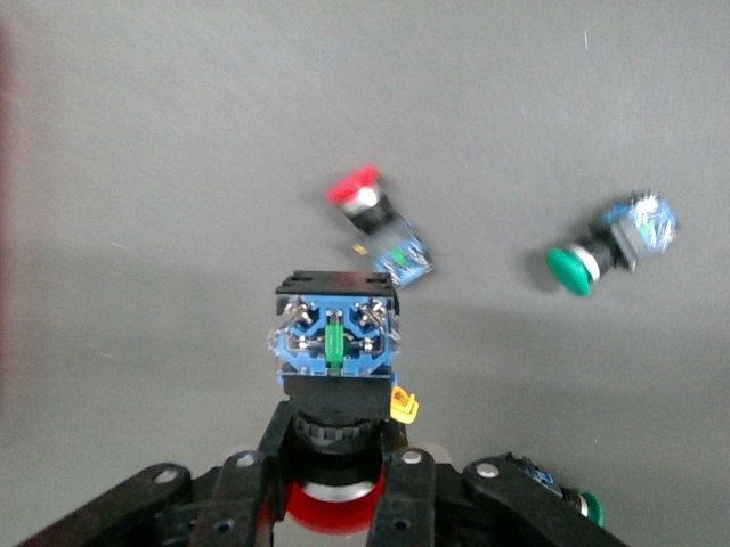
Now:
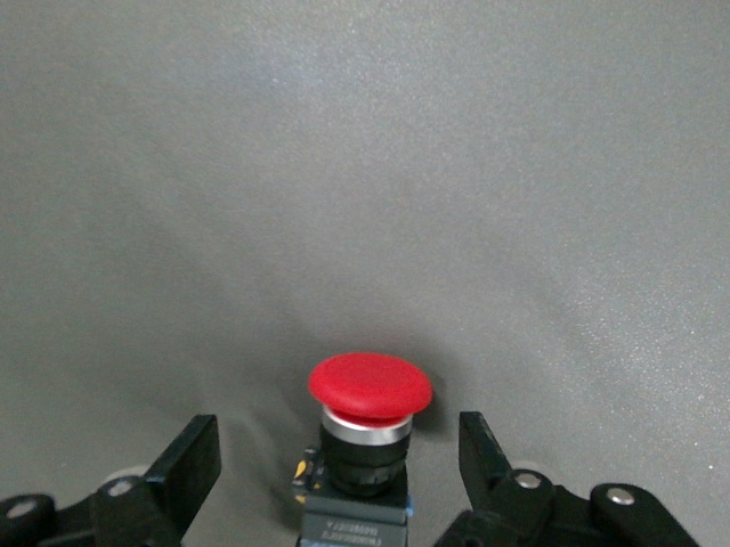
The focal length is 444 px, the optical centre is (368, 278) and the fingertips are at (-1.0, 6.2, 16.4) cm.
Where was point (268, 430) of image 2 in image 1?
[339, 249]
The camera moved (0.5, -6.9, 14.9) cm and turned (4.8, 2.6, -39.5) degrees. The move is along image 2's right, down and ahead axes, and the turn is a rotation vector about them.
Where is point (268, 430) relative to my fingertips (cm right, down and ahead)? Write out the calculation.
Same point in image 1: (339, 249)
Lens distortion: small
With the camera's turn undone = (339, 249) rotated by (-4.8, -2.6, 39.5) degrees = (333, 265)
Disparity in y = 265 - 430 = -165 px
Pixels from centre = 265 - 278 = -13 px
Depth = (focal length * move down - pixels from centre * move ahead) / disparity = (444 * (-6.9) - (-13) * 14.9) / (-165) = (-3063.6 - (-193.7)) / (-165) = -2869.9 / (-165) = 17.4 cm
Right of the camera = (x - centre x) * depth / focal length = (268 - 368) * 17.4 / 444 = -3.9 cm
Down from the camera = (y - centre y) * depth / focal length = (430 - 278) * 17.4 / 444 = 6.0 cm
From the fingertips = (right, down, depth) - fingertips = (-3.9, 6.0, 17.4) - (-1.0, 6.2, 16.4) = (-2.9, -0.2, 1.0) cm
Between the fingers? maybe
